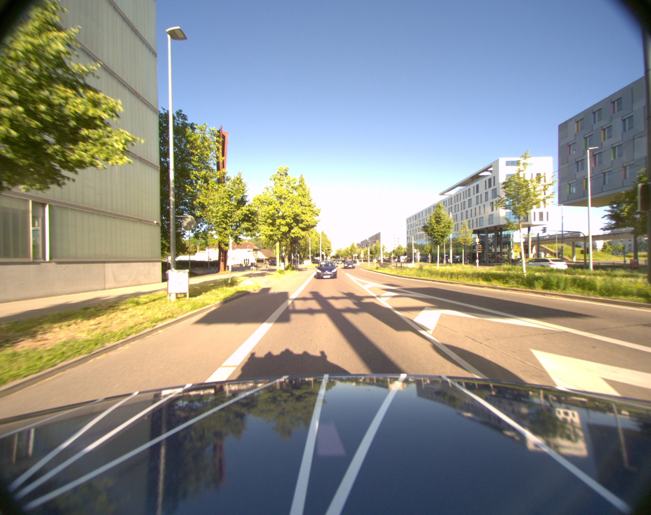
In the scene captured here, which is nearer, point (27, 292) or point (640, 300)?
point (640, 300)

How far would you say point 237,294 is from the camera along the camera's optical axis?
11282 mm

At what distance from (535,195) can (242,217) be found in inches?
610

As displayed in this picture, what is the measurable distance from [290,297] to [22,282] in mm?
9455

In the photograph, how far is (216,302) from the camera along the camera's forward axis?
29.9ft

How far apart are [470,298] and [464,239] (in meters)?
30.8

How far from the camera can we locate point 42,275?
28.3 feet

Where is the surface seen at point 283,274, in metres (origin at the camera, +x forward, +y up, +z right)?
(23.93, -1.47, -4.51)

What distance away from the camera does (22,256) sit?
811cm

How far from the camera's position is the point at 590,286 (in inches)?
324

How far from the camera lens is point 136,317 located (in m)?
6.70

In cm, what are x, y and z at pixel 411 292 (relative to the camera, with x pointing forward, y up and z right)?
(1089, -152, 402)

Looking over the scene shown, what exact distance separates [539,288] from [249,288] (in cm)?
1340

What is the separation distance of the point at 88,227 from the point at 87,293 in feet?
9.67

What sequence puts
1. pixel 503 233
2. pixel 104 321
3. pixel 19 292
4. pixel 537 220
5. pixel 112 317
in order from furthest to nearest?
pixel 503 233
pixel 537 220
pixel 19 292
pixel 112 317
pixel 104 321

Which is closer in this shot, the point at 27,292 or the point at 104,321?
the point at 104,321

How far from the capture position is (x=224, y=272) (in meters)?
27.5

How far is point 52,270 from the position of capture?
897cm

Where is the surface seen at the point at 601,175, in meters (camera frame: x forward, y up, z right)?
(38.98, 14.33, 46.88)

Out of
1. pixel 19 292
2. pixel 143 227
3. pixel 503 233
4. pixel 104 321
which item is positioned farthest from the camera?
pixel 503 233

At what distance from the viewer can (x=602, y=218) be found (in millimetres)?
26822

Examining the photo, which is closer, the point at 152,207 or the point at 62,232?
the point at 62,232

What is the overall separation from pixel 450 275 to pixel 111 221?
19708 mm
